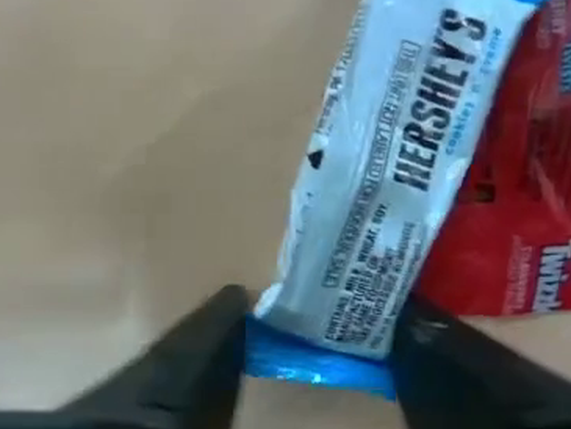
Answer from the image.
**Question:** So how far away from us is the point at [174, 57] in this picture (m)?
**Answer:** About 0.096 m.

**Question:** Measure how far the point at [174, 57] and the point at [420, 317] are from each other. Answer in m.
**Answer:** About 0.066 m.

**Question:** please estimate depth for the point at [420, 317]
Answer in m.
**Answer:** About 0.089 m.

